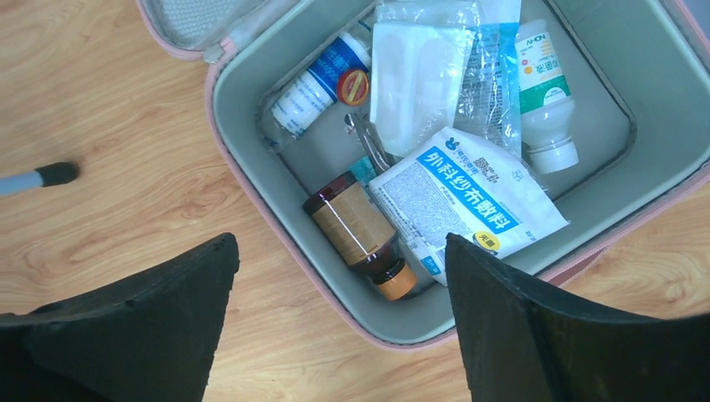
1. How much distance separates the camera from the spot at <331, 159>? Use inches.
11.6 in
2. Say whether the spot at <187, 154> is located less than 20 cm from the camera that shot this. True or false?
false
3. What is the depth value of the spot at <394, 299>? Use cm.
26.8 cm
